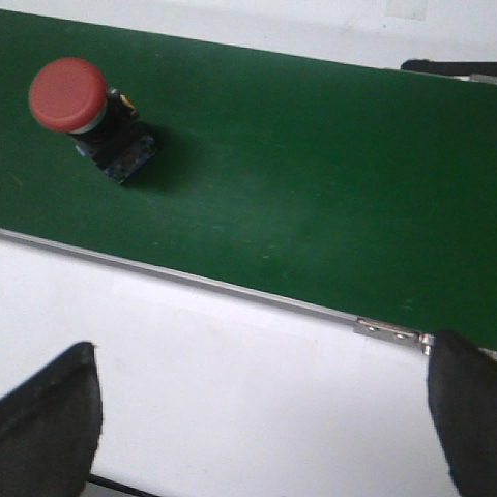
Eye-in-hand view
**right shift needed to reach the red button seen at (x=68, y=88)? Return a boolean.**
False

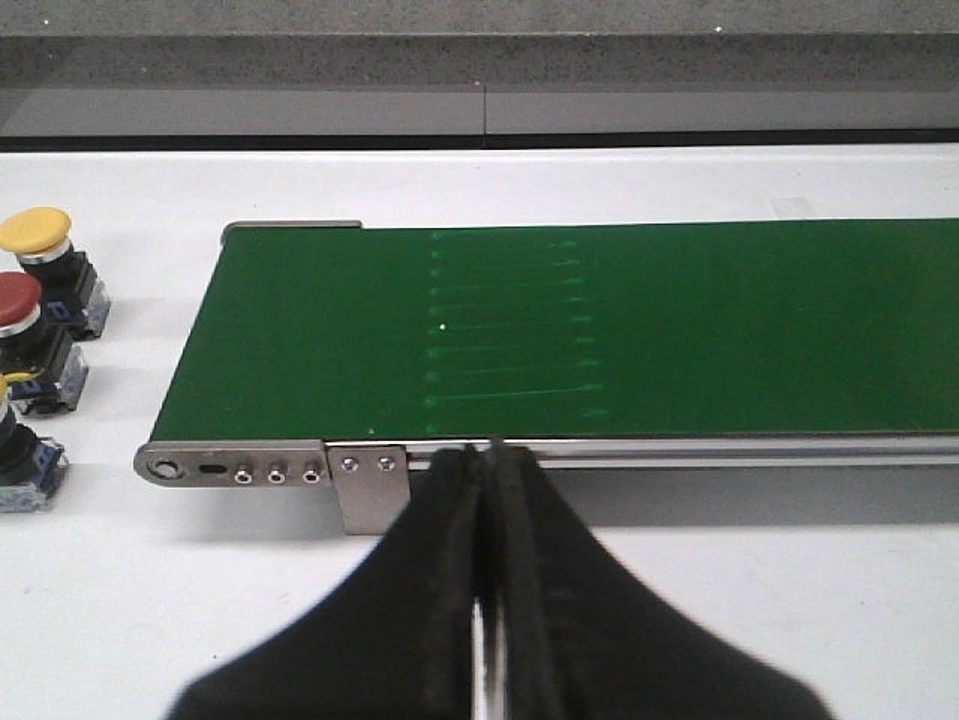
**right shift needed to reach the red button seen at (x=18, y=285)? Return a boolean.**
False

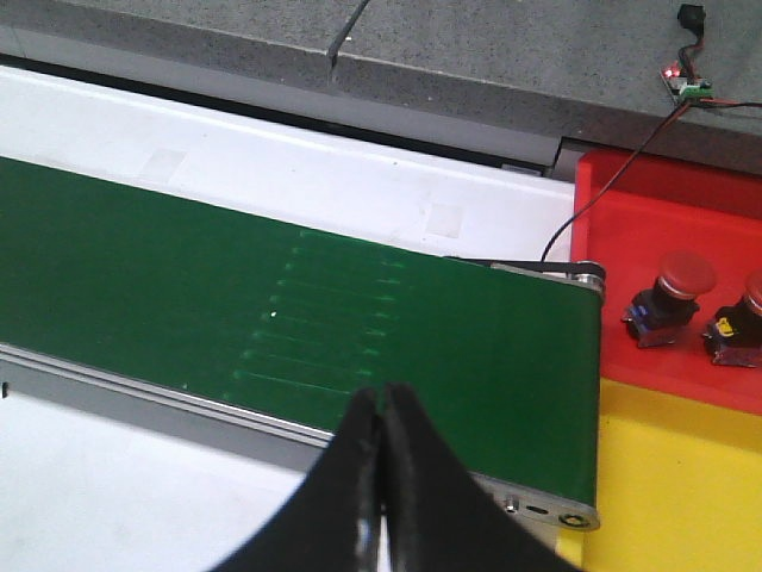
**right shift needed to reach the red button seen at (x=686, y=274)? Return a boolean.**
True

